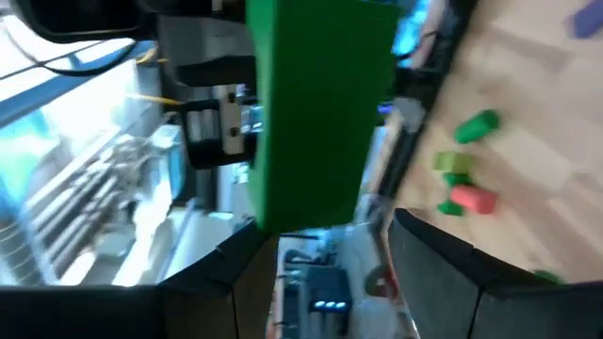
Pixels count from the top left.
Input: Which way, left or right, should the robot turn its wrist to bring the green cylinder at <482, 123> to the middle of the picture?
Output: right
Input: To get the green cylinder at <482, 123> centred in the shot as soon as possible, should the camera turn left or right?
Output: right
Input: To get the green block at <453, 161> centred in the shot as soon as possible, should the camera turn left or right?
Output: right
